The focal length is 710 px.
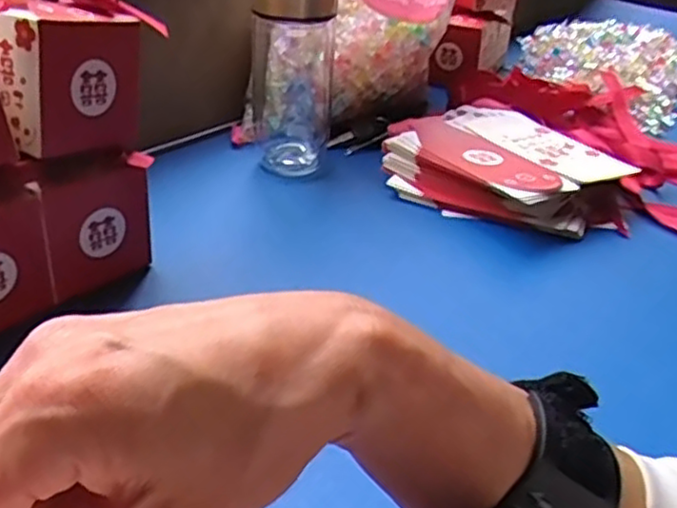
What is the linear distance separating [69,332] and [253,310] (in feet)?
0.154

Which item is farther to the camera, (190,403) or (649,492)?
(649,492)

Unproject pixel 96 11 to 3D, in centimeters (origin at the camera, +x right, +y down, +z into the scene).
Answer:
(-16.1, -16.1, 46.2)

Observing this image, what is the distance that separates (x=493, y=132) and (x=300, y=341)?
1.948 ft

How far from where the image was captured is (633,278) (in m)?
0.671

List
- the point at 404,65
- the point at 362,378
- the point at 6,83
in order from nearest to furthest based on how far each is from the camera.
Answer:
1. the point at 362,378
2. the point at 6,83
3. the point at 404,65

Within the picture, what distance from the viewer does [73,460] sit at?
0.156 m

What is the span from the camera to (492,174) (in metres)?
0.621

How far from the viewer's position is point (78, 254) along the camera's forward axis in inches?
18.94

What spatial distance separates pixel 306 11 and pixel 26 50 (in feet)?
0.884

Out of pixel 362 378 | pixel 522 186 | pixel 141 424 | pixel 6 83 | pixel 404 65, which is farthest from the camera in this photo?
pixel 404 65

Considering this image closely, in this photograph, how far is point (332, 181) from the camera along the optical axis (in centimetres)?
69.6

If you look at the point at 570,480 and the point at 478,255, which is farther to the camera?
the point at 478,255

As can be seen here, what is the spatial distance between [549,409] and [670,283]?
493 mm

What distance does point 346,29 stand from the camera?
0.739 metres

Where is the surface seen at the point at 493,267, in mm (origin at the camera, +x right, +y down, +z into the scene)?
(151, 13, 691)

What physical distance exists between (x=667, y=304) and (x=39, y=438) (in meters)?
0.656

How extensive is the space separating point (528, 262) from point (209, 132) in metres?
0.355

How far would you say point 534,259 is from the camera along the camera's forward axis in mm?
669

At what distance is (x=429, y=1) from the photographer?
2.460 ft

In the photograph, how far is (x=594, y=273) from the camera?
67.4cm

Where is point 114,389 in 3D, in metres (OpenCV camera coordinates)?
(-0.050, 0.031, 0.159)

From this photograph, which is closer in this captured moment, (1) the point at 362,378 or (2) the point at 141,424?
(2) the point at 141,424
